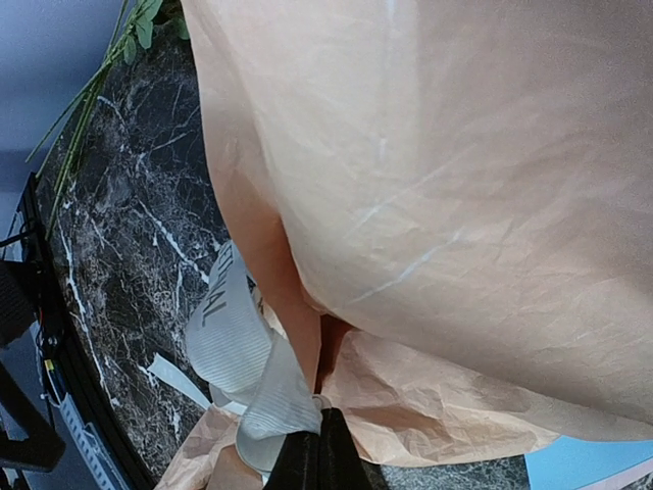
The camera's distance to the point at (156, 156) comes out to twenty-nine centimetres.
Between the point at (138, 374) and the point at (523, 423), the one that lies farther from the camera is the point at (138, 374).
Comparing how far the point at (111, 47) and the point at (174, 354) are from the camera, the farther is the point at (111, 47).
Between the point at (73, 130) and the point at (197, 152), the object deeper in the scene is the point at (73, 130).
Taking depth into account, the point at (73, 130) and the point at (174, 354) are thirty-five centimetres apart.
